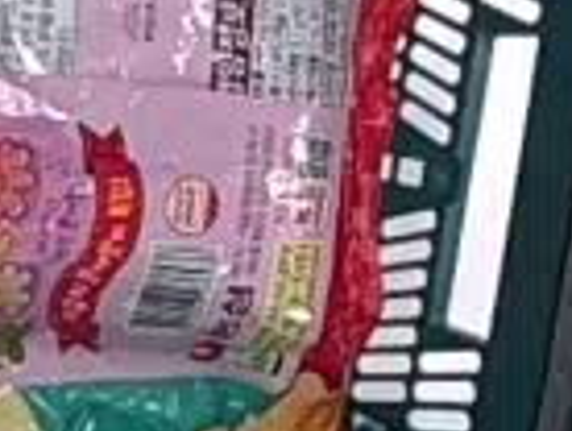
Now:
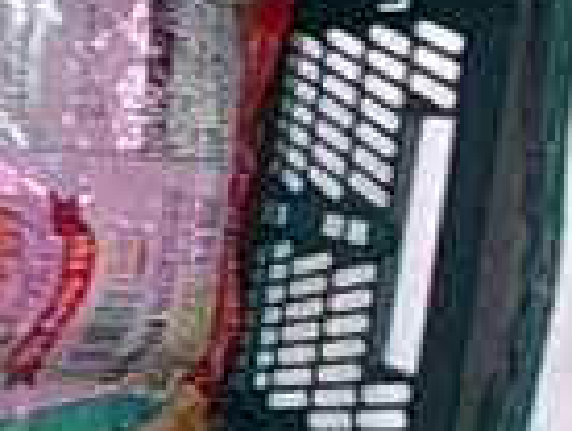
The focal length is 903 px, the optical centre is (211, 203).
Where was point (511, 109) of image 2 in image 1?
out of view
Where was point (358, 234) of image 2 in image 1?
[411, 175]
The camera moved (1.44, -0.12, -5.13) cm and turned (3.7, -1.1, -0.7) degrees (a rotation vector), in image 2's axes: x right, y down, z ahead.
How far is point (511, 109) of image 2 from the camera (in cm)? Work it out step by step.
In image 1: out of view, so can't triangulate
Depth ≈ 27.0 cm
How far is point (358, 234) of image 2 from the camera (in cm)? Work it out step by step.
In image 1: (411, 175)
Lens distortion: small
Without the rotation = (411, 175) rotated by (-3.7, 1.1, 0.7) degrees = (429, 236)
Disparity in x = 429 - 358 = 71 px
Pixels from centre = 429 - 211 = 218 px
Depth = (focal length * move right - pixels from centre * move ahead) / disparity = (903 * 1.44 - 218 * (-5.13)) / 71 = (1300.32 - (-1118.34)) / 71 = 2418.66 / 71 = 34.1 cm
